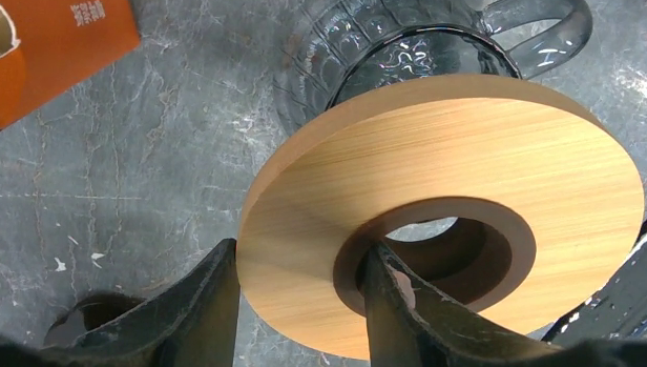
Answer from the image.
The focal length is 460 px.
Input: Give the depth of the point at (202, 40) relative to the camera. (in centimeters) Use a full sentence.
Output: Relative to the camera, the point at (202, 40) sits at a depth of 23.3 centimeters.
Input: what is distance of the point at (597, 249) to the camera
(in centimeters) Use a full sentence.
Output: Looking through the camera, the point at (597, 249) is about 13.8 centimeters away.
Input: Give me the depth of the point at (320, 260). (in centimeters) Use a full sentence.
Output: In camera coordinates, the point at (320, 260) has a depth of 13.6 centimeters.
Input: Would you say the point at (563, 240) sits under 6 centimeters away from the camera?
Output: No.
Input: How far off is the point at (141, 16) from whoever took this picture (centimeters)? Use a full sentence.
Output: The distance between the lens and the point at (141, 16) is 22.4 centimeters.
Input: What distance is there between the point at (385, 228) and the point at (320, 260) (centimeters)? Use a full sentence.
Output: The distance from the point at (385, 228) to the point at (320, 260) is 2.2 centimeters.
